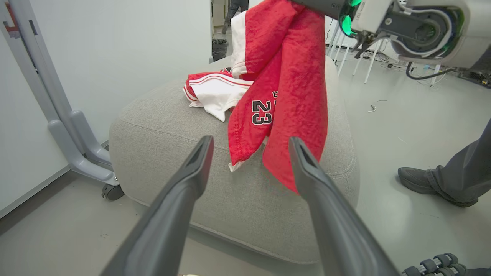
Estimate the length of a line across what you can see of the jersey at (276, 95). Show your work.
Physical size ≈ 11.7 cm
Endpoints: (243, 94), (326, 98)
Apparent size = sqrt((326 - 243)^2 + (98 - 94)^2) = 83 px
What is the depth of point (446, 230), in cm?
57.6
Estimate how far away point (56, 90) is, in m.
0.52
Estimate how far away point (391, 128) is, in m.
1.13
